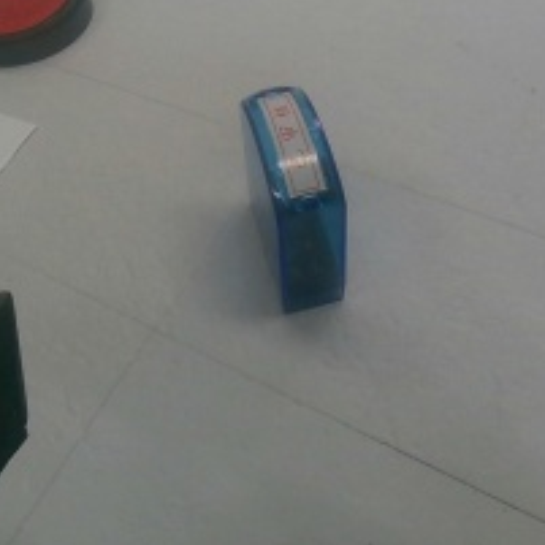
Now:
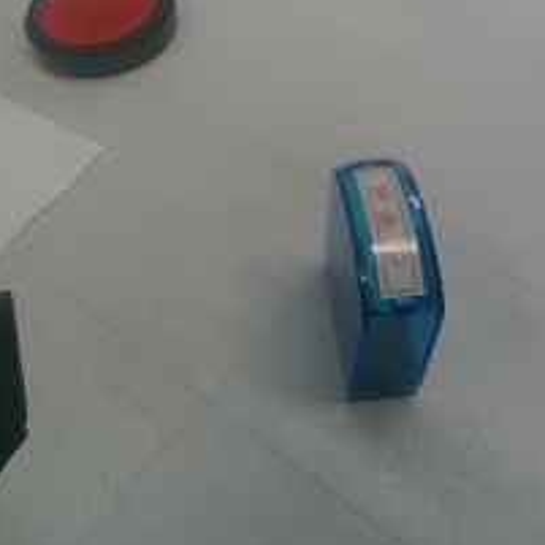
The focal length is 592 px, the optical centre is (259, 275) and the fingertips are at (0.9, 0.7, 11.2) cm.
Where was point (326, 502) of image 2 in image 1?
[274, 400]
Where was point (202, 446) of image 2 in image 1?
[157, 370]
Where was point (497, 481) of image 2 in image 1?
[420, 360]
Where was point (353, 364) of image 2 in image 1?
[280, 271]
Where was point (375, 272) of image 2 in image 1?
[284, 182]
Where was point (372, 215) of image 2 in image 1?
[276, 133]
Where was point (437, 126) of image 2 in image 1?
[340, 70]
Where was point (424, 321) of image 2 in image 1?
[331, 215]
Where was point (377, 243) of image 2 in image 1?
[282, 157]
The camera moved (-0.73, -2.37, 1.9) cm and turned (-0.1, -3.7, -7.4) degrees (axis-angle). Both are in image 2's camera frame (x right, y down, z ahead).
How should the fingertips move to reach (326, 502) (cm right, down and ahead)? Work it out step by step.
Match in image 1: (274, 400)
Lens distortion: small
Corrected for the turn = (274, 400) rotated by (0.1, 3.7, 7.4) degrees = (296, 403)
Disparity in y = 403 - 502 = -99 px
Pixels from centre = 403 - 275 = 128 px
Depth = (focal length * move down - pixels from centre * move ahead) / disparity = (592 * (-2.37) - 128 * 1.9) / (-99) = (-1403.04 - 243.2) / (-99) = -1646.24 / (-99) = 16.6 cm
Right of the camera = (x - centre x) * depth / focal length = (326 - 259) * 16.6 / 592 = 1.9 cm
Down from the camera = (y - centre y) * depth / focal length = (502 - 275) * 16.6 / 592 = 6.4 cm
From the fingertips = (right, down, depth) - fingertips = (1.9, 6.4, 16.6) - (0.9, 0.7, 11.2) = (1.0, 5.7, 5.4) cm
Between the fingers? no
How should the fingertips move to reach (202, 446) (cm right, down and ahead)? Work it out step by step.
Match in image 1: (157, 370)
Lens distortion: small
Corrected for the turn = (157, 370) rotated by (0.1, 3.7, 7.4) degrees = (185, 357)
Disparity in y = 357 - 446 = -89 px
Pixels from centre = 357 - 275 = 82 px
Depth = (focal length * move down - pixels from centre * move ahead) / disparity = (592 * (-2.37) - 82 * 1.9) / (-89) = (-1403.04 - 155.8) / (-89) = -1558.84 / (-89) = 17.5 cm
Right of the camera = (x - centre x) * depth / focal length = (202 - 259) * 17.5 / 592 = -1.7 cm
Down from the camera = (y - centre y) * depth / focal length = (446 - 275) * 17.5 / 592 = 5.1 cm
From the fingertips = (right, down, depth) - fingertips = (-1.7, 5.1, 17.5) - (0.9, 0.7, 11.2) = (-2.6, 4.4, 6.3) cm
Between the fingers? no
